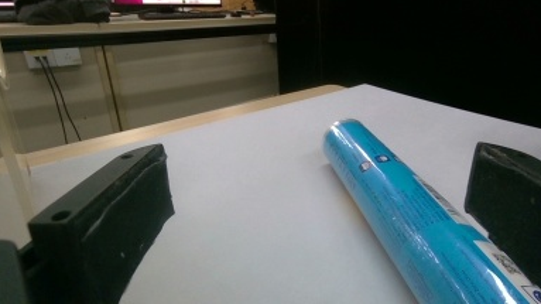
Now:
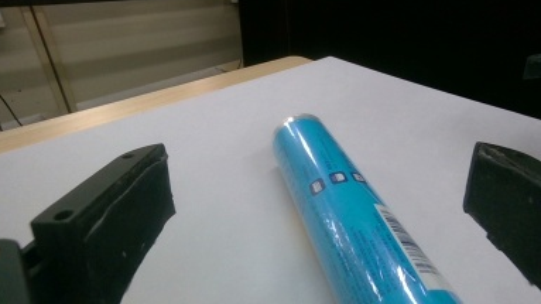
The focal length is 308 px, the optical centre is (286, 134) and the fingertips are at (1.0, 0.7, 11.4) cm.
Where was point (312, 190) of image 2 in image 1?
[362, 168]
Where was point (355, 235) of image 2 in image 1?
[399, 193]
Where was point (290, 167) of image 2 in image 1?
[341, 156]
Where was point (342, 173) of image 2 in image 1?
[385, 155]
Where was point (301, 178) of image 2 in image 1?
[351, 163]
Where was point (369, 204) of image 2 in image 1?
[408, 175]
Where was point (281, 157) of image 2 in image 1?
[332, 152]
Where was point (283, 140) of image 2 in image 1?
[332, 139]
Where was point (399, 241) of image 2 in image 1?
[433, 196]
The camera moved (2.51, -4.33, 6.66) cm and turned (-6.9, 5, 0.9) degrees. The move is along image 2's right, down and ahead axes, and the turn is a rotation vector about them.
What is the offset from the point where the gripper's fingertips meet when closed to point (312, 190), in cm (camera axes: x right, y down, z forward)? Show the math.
Same point in image 1: (362, 168)
Lens distortion: small
Corrected for the turn = (362, 168) rotated by (6.9, -5, -0.9) degrees = (334, 130)
Parallax in y = 130 - 190 = -60 px
Pixels from centre = 130 - 134 = -4 px
Depth = (focal length * move down - pixels from centre * move ahead) / parallax = (308 * (-4.33) - (-4) * 6.66) / (-60) = (-1333.64 - (-26.64)) / (-60) = -1307 / (-60) = 21.8 cm
Right of the camera = (x - centre x) * depth / focal length = (312 - 286) * 21.8 / 308 = 1.8 cm
Down from the camera = (y - centre y) * depth / focal length = (190 - 134) * 21.8 / 308 = 4.0 cm
Offset = (right, down, depth) - fingertips = (1.8, 4.0, 21.8) - (1.0, 0.7, 11.4) = (0.8, 3.3, 10.4) cm
Is that point where the fingertips would close? no
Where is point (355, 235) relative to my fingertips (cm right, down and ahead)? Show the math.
Same point in image 1: (399, 193)
Lens distortion: small
Corrected for the turn = (399, 193) rotated by (6.9, -5, -0.9) degrees = (369, 153)
Parallax in y = 153 - 235 = -82 px
Pixels from centre = 153 - 134 = 19 px
Depth = (focal length * move down - pixels from centre * move ahead) / parallax = (308 * (-4.33) - 19 * 6.66) / (-82) = (-1333.64 - 126.54) / (-82) = -1460.18 / (-82) = 17.8 cm
Right of the camera = (x - centre x) * depth / focal length = (355 - 286) * 17.8 / 308 = 4.0 cm
Down from the camera = (y - centre y) * depth / focal length = (235 - 134) * 17.8 / 308 = 5.8 cm
Offset = (right, down, depth) - fingertips = (4.0, 5.8, 17.8) - (1.0, 0.7, 11.4) = (3.0, 5.1, 6.4) cm
Is that point where the fingertips would close? no
